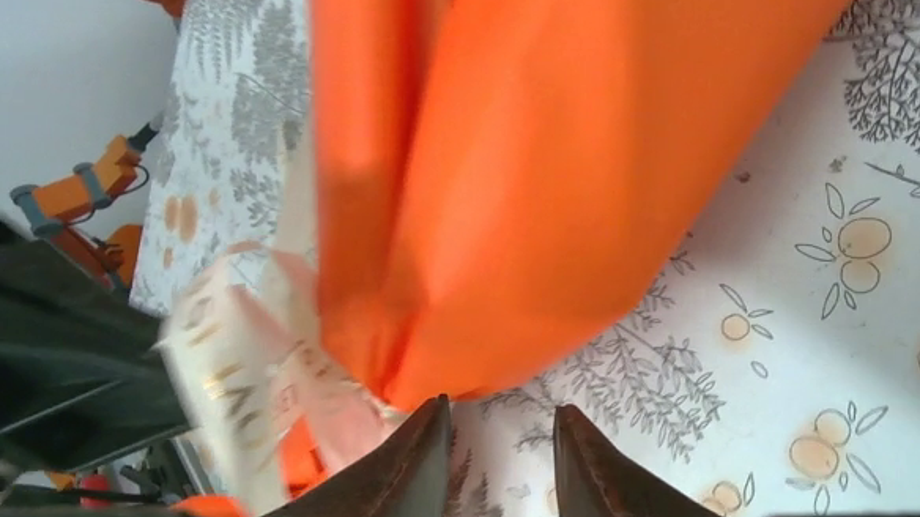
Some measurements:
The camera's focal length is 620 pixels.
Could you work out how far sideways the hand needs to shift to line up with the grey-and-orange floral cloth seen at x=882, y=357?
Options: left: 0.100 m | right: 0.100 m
right: 0.100 m
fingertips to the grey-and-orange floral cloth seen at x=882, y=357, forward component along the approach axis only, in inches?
0.7 in
